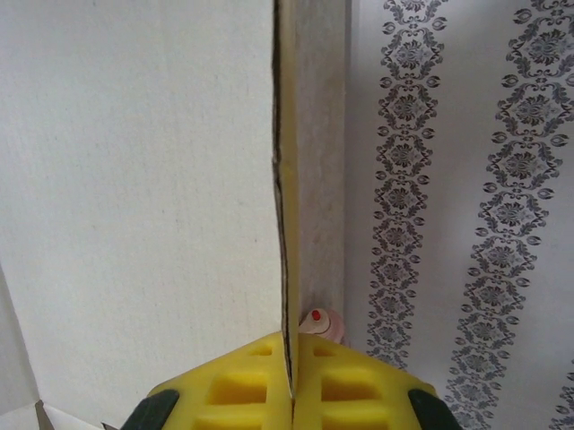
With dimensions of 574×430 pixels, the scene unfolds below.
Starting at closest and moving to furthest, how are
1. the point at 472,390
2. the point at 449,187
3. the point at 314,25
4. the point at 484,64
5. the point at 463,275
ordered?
the point at 314,25, the point at 484,64, the point at 449,187, the point at 463,275, the point at 472,390

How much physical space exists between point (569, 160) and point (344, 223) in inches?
10.78

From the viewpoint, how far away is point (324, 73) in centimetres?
38.1

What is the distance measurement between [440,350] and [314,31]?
1.573ft

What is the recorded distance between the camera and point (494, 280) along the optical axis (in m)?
0.46

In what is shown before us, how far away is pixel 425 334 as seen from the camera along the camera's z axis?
0.54 metres

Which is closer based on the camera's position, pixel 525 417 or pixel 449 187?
pixel 449 187

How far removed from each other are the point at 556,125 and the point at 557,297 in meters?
0.21

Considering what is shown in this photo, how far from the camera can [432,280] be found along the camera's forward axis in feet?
1.65

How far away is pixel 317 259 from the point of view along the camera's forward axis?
17.81 inches

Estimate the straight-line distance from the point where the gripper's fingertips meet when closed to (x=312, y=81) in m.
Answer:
0.33

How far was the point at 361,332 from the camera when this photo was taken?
1.975 ft

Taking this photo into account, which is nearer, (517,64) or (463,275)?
(517,64)

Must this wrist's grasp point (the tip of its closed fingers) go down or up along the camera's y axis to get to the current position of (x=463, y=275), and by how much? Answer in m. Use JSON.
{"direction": "down", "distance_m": 0.042}

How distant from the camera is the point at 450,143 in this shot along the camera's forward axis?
42.3 cm

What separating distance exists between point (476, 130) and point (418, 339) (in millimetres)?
325

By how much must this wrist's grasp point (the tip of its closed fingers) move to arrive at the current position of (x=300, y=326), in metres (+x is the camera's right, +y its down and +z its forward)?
(0.015, 0.090, 0.318)

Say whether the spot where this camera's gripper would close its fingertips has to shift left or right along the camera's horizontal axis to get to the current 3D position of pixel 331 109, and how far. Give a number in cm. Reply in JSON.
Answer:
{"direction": "right", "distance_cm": 5.1}

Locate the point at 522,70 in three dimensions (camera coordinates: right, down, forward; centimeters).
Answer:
(24.4, -15.4, 36.2)

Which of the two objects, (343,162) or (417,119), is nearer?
(417,119)

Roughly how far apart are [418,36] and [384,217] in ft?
0.76

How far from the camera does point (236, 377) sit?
7.1 cm

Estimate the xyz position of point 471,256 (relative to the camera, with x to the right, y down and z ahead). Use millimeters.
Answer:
(242, 50, 461)

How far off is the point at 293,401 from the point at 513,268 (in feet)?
1.54

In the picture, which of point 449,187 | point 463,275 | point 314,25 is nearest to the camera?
point 314,25

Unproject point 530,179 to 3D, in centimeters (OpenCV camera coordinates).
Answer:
(27.4, -4.4, 39.4)

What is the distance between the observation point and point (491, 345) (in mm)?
491
